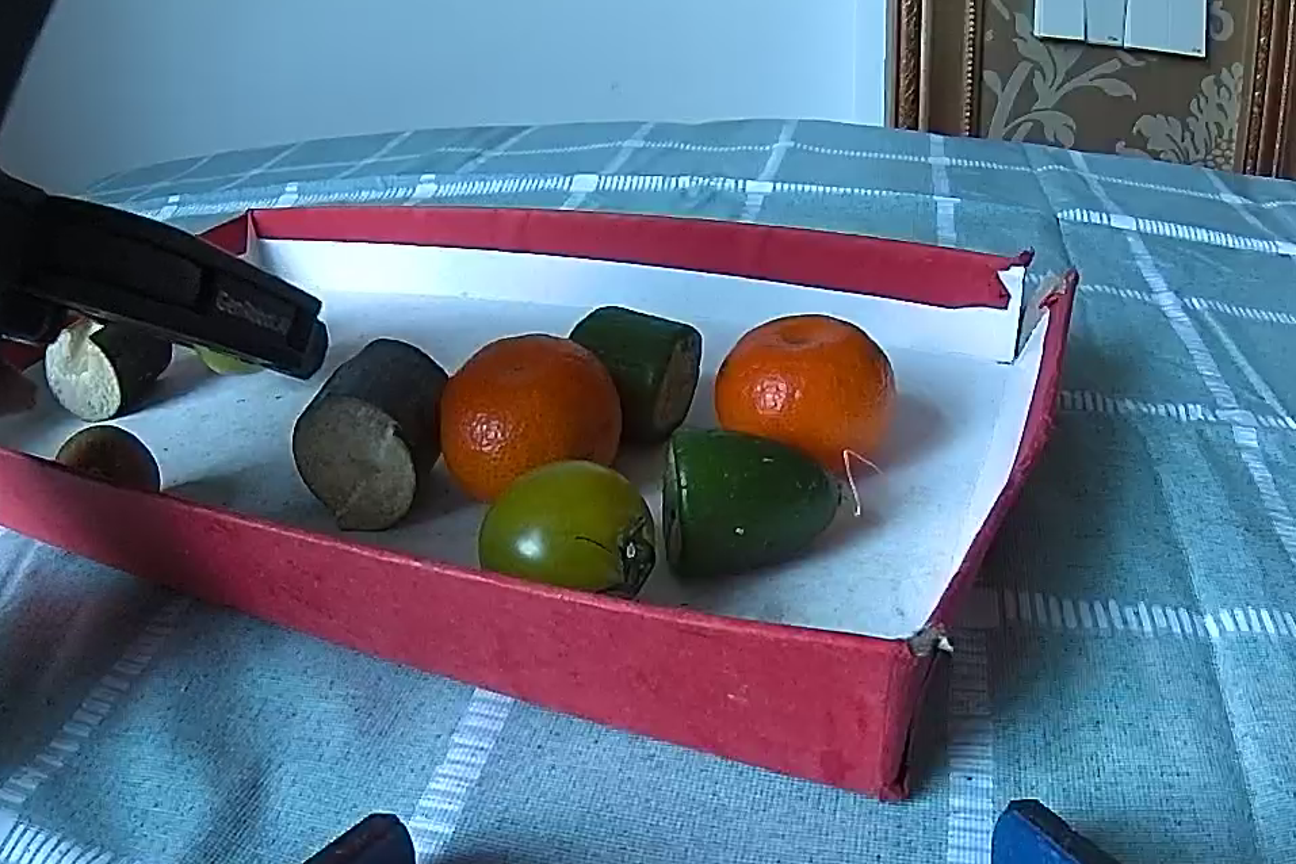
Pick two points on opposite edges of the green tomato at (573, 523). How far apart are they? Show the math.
Actual span ≈ 3.4 cm
Opposite edges: (489, 506), (656, 540)
Apparent span = √((656 - 489)² + (540 - 506)²) = 170 px
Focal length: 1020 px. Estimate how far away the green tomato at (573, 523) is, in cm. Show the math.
Depth = focal length · actual span / apparent span = 1020 · 3.4 / 170 = 20.4 cm
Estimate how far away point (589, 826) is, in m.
0.169
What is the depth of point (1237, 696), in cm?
18.8
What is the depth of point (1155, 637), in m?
0.205
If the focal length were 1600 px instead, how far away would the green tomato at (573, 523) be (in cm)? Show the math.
Depth = focal length · actual span / apparent span = 1600 · 3.4 / 170 = 32.0 cm
